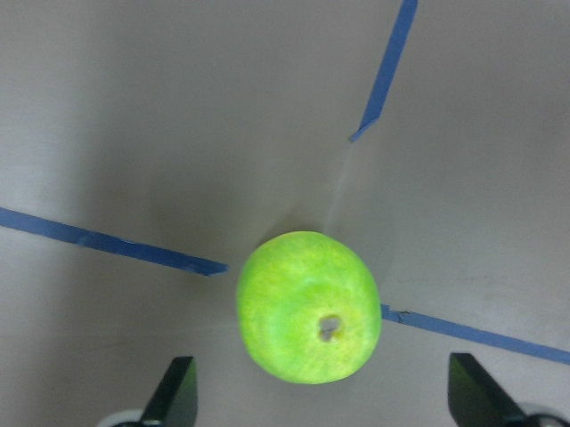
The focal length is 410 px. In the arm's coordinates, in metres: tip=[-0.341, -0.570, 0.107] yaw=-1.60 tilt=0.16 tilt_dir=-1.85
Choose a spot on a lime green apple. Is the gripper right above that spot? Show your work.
Lime green apple: at (309, 316)
Going straight down, the gripper lands at: (300, 320)
Error right in the image ~ 0.005 m
Error up in the image ~ 0.001 m
Image right, in the arm's axes = (cos(yaw), sin(yaw)) = (cos(-1.60), sin(-1.60)) = (-0.029, -1.000)
Image up, in the arm's axes = (-sin(yaw), cos(yaw)) = (1.000, -0.029)
Move = error right * image right + error up * image up = 0.005 * (-0.029, -1.000) + 0.001 * (1.000, -0.029) = (0.001, -0.005) m
New position = tip + move = (-0.341, -0.570) + (0.001, -0.005) = (-0.340, -0.575) m
Distance to move = sqrt(0.001**2 + (-0.005)**2) = 0.005 m
Lined up (within 0.02 m)? 0.005 < 0.02, so yes
